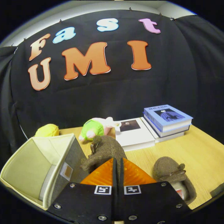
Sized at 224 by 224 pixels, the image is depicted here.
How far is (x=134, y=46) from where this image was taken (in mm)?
610

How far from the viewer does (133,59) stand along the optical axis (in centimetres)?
65.2

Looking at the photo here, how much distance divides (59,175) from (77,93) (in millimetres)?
688

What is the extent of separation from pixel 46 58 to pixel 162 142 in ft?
3.449

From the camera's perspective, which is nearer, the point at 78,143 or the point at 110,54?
the point at 78,143

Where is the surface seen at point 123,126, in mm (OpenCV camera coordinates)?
(62, 87, 537)

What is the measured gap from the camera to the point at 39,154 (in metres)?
0.272

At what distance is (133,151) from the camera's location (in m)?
0.370

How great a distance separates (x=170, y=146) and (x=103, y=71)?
67.5cm

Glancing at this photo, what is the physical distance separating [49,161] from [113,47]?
0.873 m

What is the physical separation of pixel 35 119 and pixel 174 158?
3.554 feet

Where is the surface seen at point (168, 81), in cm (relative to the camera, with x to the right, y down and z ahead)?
(45.3, -29.1, 70.0)

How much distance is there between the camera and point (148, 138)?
38.3 cm

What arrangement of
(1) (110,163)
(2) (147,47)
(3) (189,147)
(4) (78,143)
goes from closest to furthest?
(1) (110,163), (4) (78,143), (3) (189,147), (2) (147,47)

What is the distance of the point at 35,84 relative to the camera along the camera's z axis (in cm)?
67.5

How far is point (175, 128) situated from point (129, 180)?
1.202 feet

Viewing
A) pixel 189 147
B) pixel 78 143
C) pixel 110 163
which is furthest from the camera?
pixel 189 147

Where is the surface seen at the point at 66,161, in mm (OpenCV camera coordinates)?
(-94, 113, 170)

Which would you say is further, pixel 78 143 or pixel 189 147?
pixel 189 147

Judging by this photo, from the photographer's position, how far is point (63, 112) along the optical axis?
2.528ft

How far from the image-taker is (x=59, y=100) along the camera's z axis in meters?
0.739

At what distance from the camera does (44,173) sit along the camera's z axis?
247 millimetres

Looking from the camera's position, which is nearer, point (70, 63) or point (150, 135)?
point (150, 135)
